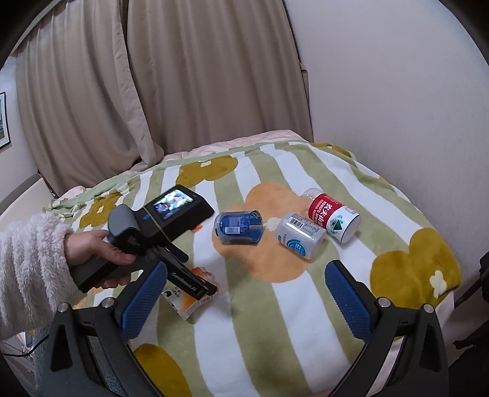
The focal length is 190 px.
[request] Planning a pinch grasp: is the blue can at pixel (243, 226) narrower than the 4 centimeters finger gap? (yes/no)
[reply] No.
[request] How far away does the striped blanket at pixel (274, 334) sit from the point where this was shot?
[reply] Approximately 22.1 centimeters.
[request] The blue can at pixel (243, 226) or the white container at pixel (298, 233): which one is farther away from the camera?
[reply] The blue can.
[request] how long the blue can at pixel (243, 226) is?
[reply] Approximately 9.7 centimeters.
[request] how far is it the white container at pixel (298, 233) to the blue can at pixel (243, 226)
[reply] Approximately 10.9 centimeters.
